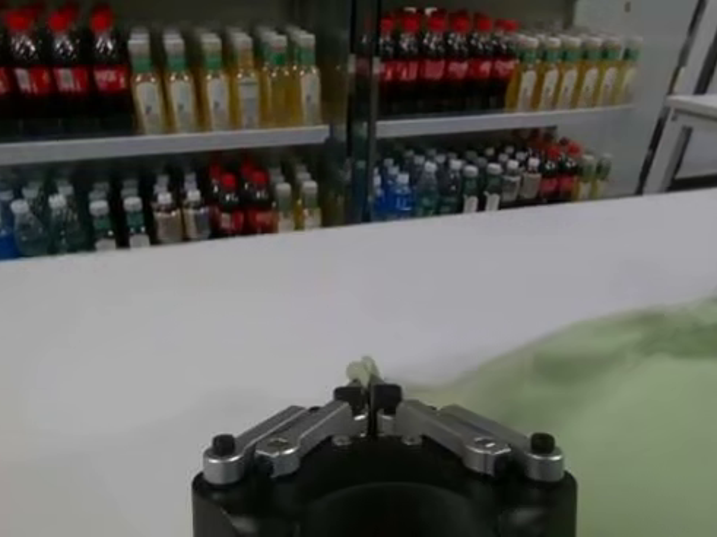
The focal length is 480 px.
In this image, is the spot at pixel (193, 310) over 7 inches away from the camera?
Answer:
yes
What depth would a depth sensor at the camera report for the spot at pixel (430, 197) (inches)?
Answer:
approximately 54.9 inches
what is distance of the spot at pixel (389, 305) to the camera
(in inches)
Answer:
approximately 15.7 inches
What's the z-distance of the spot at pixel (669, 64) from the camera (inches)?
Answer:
approximately 55.7 inches
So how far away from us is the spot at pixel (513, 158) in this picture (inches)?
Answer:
approximately 61.1 inches
